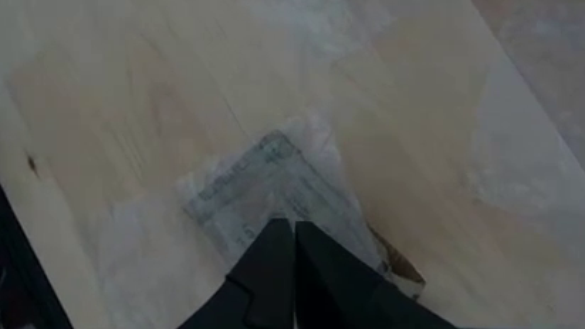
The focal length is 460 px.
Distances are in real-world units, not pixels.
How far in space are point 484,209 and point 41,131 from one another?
22.0 cm

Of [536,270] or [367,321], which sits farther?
[536,270]

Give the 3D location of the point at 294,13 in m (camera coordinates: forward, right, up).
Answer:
(0.213, 0.001, 0.069)

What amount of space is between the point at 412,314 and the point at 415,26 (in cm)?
16.7

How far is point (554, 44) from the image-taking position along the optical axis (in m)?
0.20

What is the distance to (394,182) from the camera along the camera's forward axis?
0.688 feet

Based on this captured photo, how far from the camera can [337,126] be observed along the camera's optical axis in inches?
8.33

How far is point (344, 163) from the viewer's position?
212mm

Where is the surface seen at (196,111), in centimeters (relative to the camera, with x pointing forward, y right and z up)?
(22.1, -4.7, 2.6)

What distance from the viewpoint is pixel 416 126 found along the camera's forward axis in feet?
0.68

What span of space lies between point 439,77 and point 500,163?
4.4cm

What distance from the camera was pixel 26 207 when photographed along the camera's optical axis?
236 millimetres

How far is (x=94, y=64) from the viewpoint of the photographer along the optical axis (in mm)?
227

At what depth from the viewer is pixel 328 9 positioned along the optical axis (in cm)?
21.1

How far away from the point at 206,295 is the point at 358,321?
0.17 metres

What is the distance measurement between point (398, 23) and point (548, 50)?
0.06 meters

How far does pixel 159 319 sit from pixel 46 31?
0.16 m

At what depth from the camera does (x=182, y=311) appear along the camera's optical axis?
22.5 cm

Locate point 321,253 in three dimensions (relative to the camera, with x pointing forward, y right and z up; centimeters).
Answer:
(8.5, 0.5, -1.6)

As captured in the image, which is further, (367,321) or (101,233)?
(101,233)
